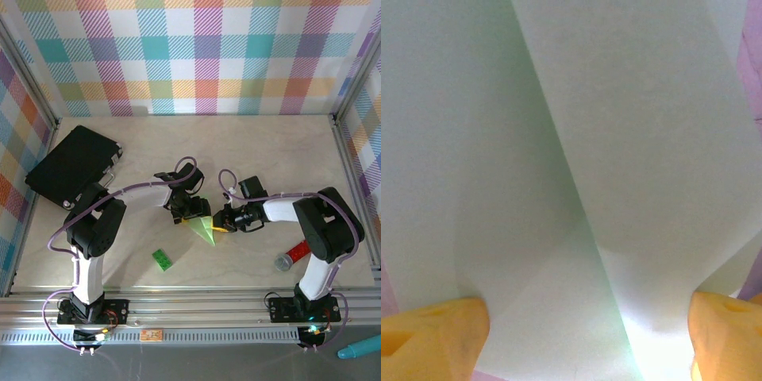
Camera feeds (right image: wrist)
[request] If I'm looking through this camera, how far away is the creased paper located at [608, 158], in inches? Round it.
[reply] About 3 inches.
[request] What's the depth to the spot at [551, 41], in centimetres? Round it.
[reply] It's roughly 7 centimetres from the lens.
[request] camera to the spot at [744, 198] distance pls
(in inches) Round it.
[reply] I'd say 4 inches.
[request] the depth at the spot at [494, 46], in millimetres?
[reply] Roughly 67 millimetres.
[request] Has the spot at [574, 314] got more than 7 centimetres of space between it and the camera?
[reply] Yes
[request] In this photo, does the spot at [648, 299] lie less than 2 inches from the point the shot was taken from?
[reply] No
